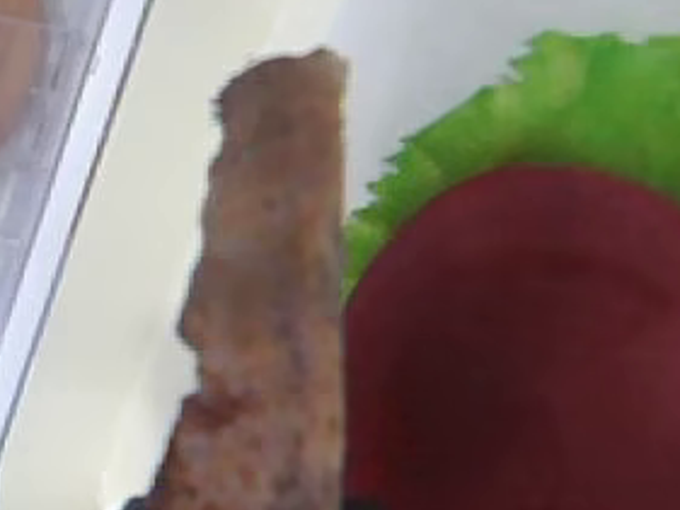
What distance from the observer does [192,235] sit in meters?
0.26

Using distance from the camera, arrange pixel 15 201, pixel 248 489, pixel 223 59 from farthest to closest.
1. pixel 15 201
2. pixel 223 59
3. pixel 248 489

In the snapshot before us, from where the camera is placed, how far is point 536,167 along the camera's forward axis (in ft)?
0.53

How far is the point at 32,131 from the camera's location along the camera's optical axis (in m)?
0.29

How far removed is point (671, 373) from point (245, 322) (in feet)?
0.22

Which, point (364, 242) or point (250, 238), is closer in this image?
point (250, 238)

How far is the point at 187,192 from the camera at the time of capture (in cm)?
25.4

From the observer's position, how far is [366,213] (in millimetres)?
195

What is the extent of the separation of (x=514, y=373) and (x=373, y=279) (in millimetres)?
29

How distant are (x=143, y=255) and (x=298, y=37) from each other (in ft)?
0.20

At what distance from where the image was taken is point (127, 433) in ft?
0.90

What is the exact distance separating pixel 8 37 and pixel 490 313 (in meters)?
0.17

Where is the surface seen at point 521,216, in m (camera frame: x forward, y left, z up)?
(0.163, -0.025, 0.005)

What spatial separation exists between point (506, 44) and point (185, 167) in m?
0.08

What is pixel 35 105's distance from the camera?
0.959ft

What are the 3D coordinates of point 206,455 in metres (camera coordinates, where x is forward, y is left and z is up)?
(0.099, 0.011, -0.017)

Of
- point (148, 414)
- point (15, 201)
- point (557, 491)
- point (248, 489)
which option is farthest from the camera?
point (15, 201)

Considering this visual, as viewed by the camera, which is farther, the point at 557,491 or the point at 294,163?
the point at 557,491

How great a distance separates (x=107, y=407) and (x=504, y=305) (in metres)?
0.14

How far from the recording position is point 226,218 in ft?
0.35

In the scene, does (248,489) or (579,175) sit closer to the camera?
(248,489)

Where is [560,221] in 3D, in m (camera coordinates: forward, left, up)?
(0.158, -0.029, 0.004)

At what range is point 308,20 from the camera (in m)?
0.23
